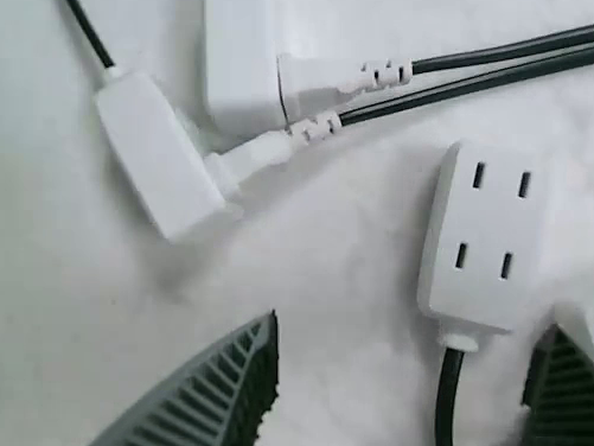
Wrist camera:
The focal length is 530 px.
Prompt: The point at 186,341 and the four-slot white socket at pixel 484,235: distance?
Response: 10cm

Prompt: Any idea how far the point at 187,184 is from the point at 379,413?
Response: 9cm

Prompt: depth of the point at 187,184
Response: 15cm

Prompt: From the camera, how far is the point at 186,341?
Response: 18cm

